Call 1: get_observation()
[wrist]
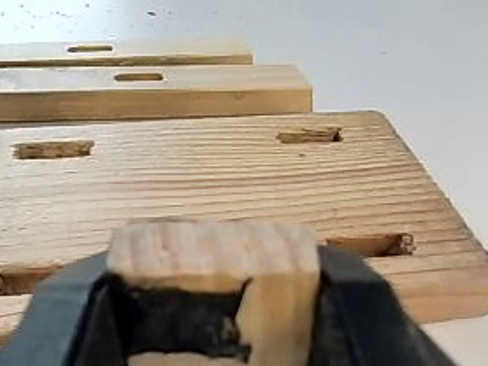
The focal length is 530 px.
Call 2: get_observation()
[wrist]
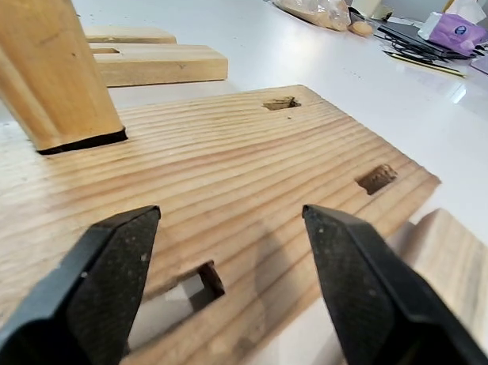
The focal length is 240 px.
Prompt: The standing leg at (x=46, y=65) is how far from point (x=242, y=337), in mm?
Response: About 127 mm apart.

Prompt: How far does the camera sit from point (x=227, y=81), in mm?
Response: 247 mm.

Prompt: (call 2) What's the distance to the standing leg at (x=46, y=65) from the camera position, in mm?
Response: Its depth is about 96 mm.

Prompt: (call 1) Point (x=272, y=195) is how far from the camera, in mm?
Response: 231 mm, roughly.

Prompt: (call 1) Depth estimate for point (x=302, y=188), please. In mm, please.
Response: 235 mm, roughly.

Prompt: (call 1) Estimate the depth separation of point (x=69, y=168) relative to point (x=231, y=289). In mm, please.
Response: Point (x=69, y=168) is 162 mm farther back.

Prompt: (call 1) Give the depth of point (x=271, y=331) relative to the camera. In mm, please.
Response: Somewhere near 79 mm.

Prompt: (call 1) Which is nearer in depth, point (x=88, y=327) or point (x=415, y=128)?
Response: I'd say point (x=88, y=327).

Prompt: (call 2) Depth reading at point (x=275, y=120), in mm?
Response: The depth is 176 mm.

